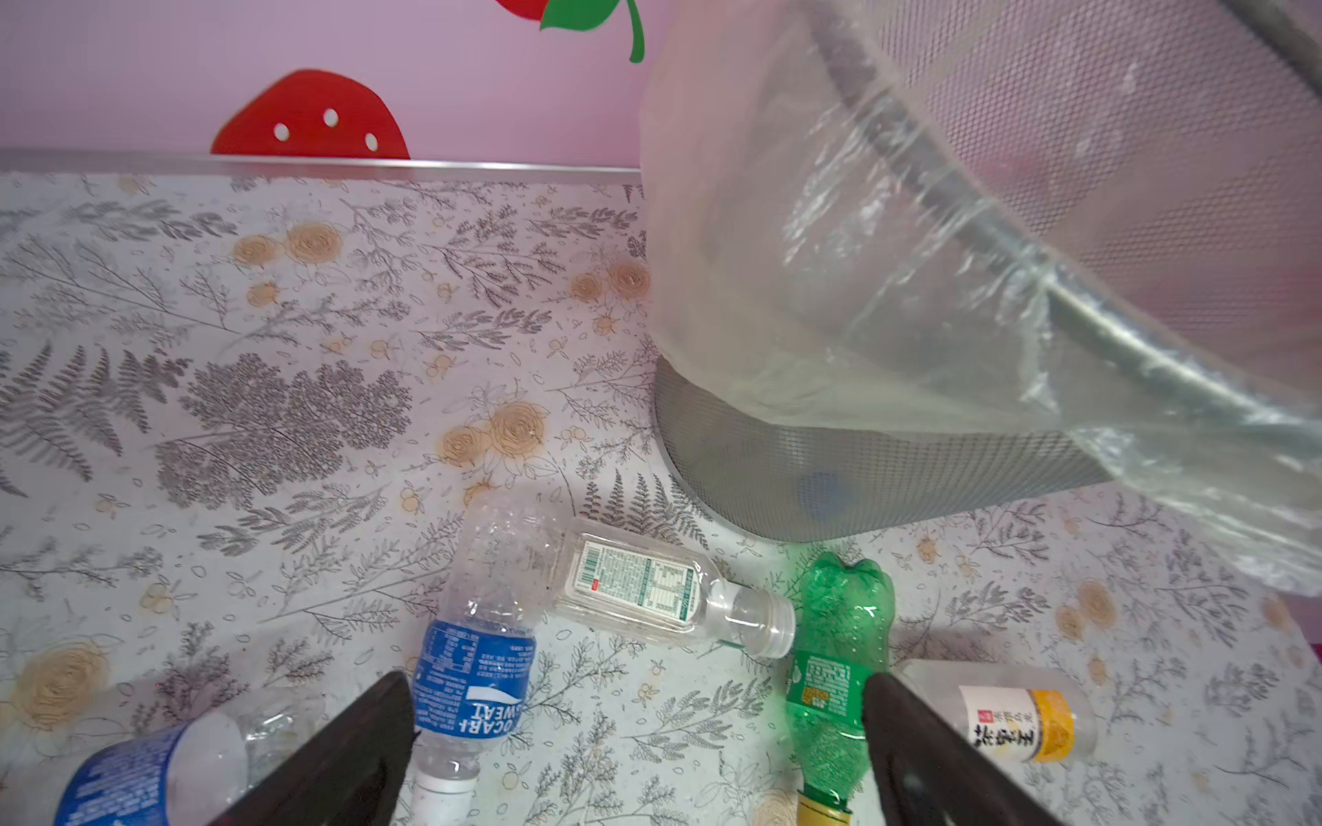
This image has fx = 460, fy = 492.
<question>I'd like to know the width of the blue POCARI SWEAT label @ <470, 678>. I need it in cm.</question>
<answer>Roughly 5.8 centimeters.</answer>
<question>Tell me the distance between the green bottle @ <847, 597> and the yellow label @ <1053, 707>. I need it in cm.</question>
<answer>Just about 15.3 centimeters.</answer>
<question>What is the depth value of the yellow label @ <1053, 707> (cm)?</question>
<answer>It's 31.5 centimeters away.</answer>
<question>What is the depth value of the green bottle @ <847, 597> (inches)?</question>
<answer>Looks like 12.8 inches.</answer>
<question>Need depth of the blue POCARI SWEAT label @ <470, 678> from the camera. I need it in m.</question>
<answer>Around 0.243 meters.</answer>
